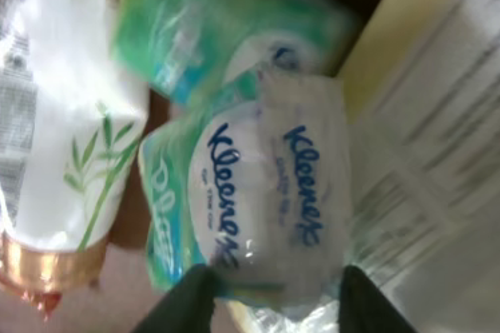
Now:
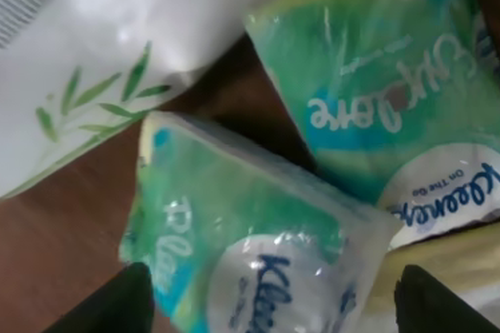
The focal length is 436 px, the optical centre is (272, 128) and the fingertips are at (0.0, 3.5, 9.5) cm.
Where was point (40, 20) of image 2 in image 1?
[37, 123]
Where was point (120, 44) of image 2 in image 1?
[84, 112]
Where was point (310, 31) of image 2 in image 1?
[130, 34]
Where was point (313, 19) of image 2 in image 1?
[129, 27]
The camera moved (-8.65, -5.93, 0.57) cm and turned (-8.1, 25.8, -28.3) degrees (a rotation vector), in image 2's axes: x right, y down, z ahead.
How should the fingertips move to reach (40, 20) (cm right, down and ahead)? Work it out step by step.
Match in image 1: (37, 123)
Lens distortion: small
Without the rotation = (37, 123) rotated by (8.1, -25.8, 28.3) degrees = (-264, -192)
Shift in x = -264 − 40 = -304 px
Pixels from centre = -264 − 272 = -536 px
Depth = (focal length × move right − pixels from centre × move ahead) / shift = (436 × (-8.65) − (-536) × 0.57) / (-304) = (-3771.4 − (-305.52)) / (-304) = -3465.88 / (-304) = 11.4 cm
Right of the camera = (x − centre x) × depth / focal length = (40 − 272) × 11.4 / 436 = -6.1 cm
Down from the camera = (y − centre y) × depth / focal length = (20 − 128) × 11.4 / 436 = -2.8 cm
Offset = (right, down, depth) − fingertips = (-6.1, -2.8, 11.4) − (0.0, 3.5, 9.5) = (-6.1, -6.3, 1.9) cm
Between the fingers? no
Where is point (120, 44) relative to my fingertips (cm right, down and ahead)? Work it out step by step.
Match in image 1: (84, 112)
Lens distortion: small
Without the rotation = (84, 112) rotated by (8.1, -25.8, 28.3) degrees = (-167, -155)
Shift in x = -167 − 120 = -287 px
Pixels from centre = -167 − 272 = -439 px
Depth = (focal length × move right − pixels from centre × move ahead) / shift = (436 × (-8.65) − (-439) × 0.57) / (-287) = (-3771.4 − (-250.23)) / (-287) = -3521.17 / (-287) = 12.3 cm
Right of the camera = (x − centre x) × depth / focal length = (120 − 272) × 12.3 / 436 = -4.3 cm
Down from the camera = (y − centre y) × depth / focal length = (44 − 128) × 12.3 / 436 = -2.4 cm
Offset = (right, down, depth) − fingertips = (-4.3, -2.4, 12.3) − (0.0, 3.5, 9.5) = (-4.3, -5.9, 2.8) cm
Between the fingers? no
